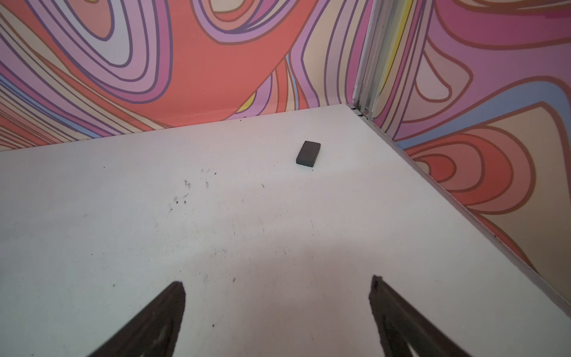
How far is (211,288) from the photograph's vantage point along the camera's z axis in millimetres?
174

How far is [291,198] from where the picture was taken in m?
0.242

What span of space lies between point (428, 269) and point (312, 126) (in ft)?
0.821

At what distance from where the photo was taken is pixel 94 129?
38.6cm

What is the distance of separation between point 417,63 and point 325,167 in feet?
0.738

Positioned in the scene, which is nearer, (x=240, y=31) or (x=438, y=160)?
(x=438, y=160)

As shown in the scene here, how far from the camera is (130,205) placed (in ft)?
0.808

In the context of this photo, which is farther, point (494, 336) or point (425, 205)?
point (425, 205)

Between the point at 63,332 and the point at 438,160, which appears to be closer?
the point at 63,332

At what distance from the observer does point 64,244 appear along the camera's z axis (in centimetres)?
21.1

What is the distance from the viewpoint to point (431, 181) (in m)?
0.314

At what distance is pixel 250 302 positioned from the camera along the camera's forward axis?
16.5 cm

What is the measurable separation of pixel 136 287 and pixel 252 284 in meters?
0.103

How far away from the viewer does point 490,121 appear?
0.768ft

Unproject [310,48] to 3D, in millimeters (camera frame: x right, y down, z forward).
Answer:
(69, -227, 374)

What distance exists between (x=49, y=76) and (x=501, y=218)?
676 mm

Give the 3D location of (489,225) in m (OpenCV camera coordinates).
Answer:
(0.273, 0.056, 0.253)

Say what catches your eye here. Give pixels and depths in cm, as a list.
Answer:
- small dark block [308,153]: 28.8 cm
